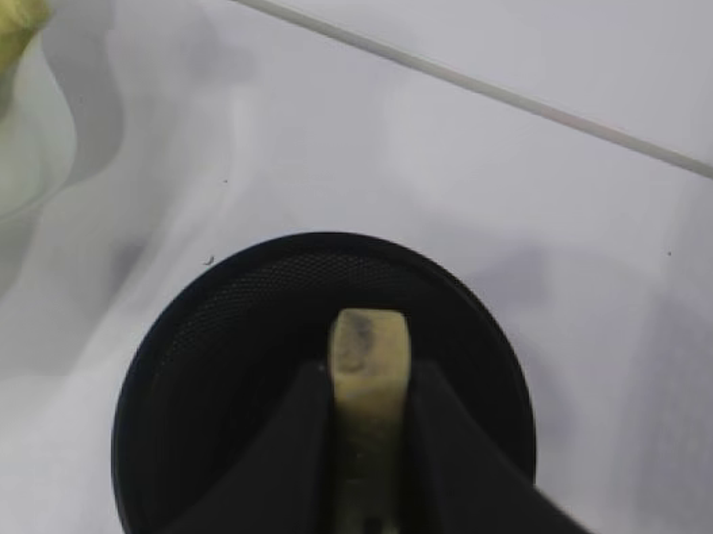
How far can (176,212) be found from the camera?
0.257m

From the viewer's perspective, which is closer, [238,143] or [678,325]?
[678,325]

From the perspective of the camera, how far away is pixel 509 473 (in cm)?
8.2

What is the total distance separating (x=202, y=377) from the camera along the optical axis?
146 millimetres

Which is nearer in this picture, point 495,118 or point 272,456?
point 272,456

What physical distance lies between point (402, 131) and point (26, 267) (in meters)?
0.152

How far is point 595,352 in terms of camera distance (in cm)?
23.9

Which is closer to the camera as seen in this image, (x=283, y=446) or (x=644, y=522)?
(x=283, y=446)

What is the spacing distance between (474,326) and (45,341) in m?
0.168

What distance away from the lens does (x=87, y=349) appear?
0.241 meters

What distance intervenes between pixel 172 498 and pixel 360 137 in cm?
16.8

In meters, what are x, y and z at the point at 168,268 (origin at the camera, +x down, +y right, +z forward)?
(0.000, -0.070, 0.250)

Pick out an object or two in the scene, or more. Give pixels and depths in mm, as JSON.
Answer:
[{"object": "eraser", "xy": [365, 417], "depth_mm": 104}]

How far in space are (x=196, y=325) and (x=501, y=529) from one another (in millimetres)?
90

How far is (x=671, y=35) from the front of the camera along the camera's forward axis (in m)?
0.280

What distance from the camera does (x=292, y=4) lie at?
0.287m

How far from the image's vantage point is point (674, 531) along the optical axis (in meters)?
0.221

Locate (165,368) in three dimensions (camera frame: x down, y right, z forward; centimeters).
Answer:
(2.1, -3.9, 14.0)
